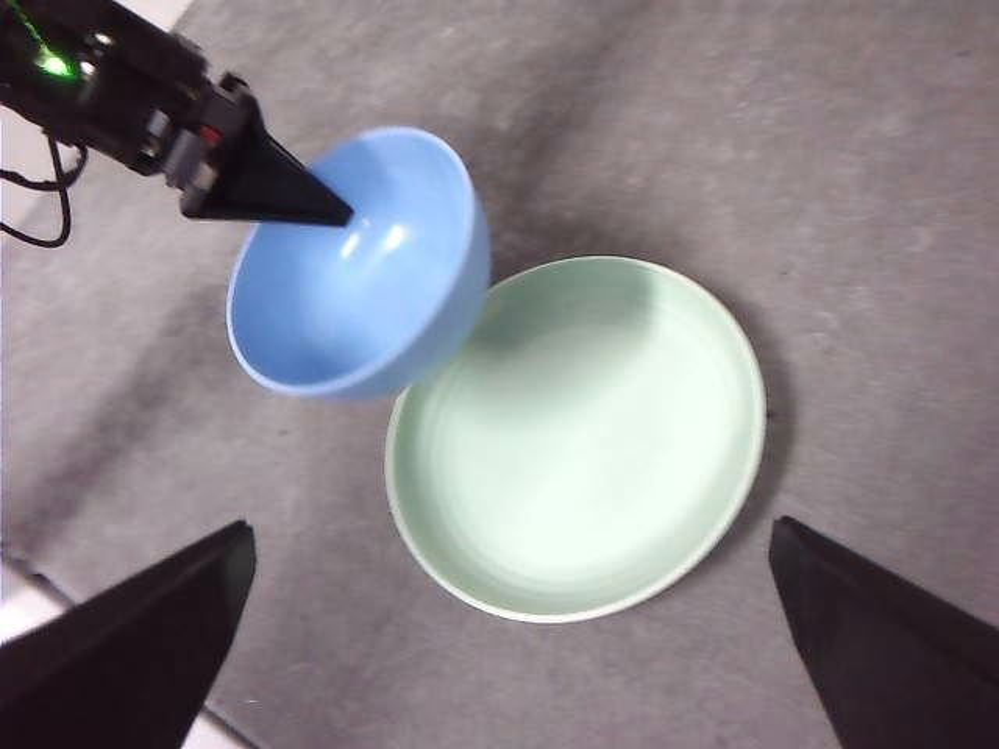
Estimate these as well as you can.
<question>How far ahead of the fingertips is the green plate @ x=573, y=461, measured along the gripper's pointing direction? Report lengths in centimeters. Number only.</question>
<answer>22.6</answer>
<question>how far left-right is the blue bowl @ x=341, y=312 relative to the hand
Report lengths in centimeters. Number only. Use signs: + is right.</question>
<answer>-9.7</answer>
<question>gripper to the green plate @ x=573, y=461: go left or go right?</question>
<answer>right</answer>
